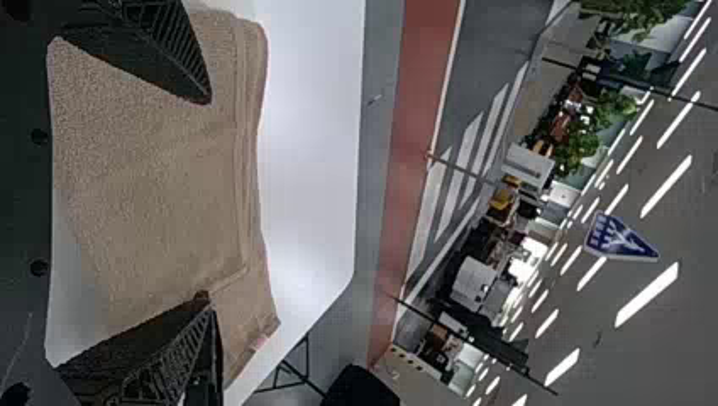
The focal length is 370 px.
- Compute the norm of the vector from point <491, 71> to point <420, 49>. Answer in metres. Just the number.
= 2.24
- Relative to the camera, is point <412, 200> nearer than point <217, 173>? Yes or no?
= no
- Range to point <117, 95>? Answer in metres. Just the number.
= 0.27
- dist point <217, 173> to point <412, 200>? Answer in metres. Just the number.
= 3.66
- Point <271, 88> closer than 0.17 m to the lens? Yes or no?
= no
